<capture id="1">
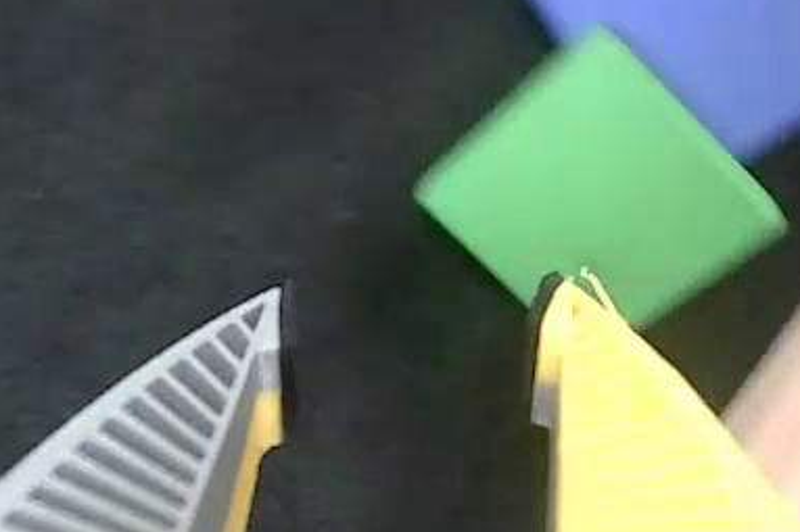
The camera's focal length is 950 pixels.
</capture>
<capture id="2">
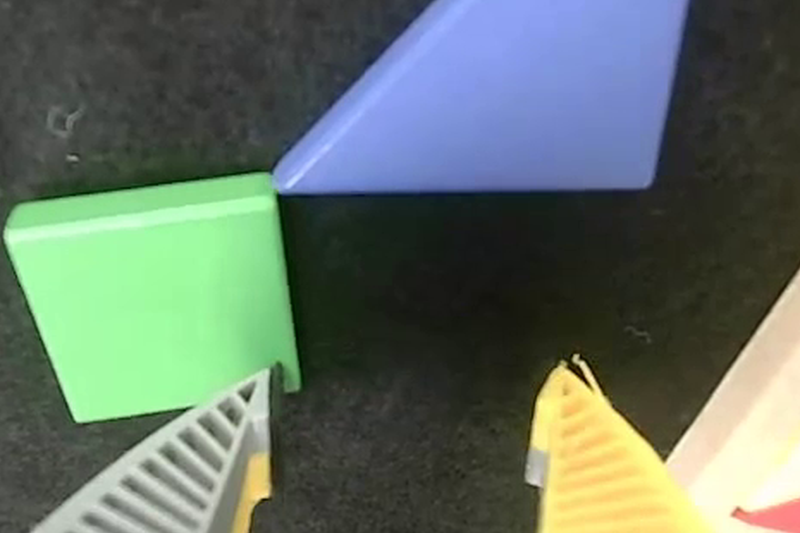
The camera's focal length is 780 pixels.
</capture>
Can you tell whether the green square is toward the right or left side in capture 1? right
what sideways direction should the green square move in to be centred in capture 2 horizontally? right
